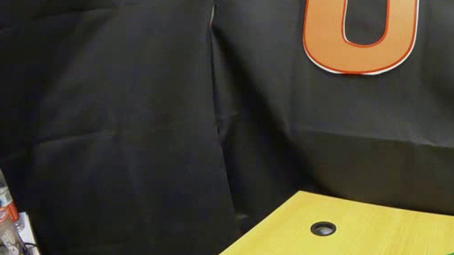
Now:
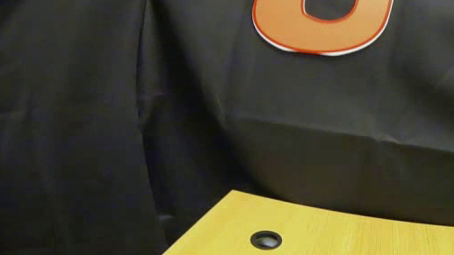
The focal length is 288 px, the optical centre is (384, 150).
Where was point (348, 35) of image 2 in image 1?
[383, 56]
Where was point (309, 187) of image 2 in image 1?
[363, 186]
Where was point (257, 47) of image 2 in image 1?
[311, 71]
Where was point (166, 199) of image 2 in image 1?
[242, 200]
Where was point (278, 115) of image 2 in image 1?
[334, 127]
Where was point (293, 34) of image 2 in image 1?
[339, 59]
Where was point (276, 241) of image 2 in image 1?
[331, 230]
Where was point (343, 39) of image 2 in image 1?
[380, 59]
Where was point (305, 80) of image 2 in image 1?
[353, 97]
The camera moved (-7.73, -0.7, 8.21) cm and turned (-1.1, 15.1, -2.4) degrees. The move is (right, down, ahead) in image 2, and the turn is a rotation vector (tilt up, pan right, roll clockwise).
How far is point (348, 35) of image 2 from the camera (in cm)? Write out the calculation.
Match in image 1: (383, 56)
Lens distortion: too large to triangulate
Depth ≈ 46.5 cm
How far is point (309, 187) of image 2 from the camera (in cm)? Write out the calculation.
Match in image 1: (363, 186)
Lens distortion: too large to triangulate
Depth ≈ 54.8 cm
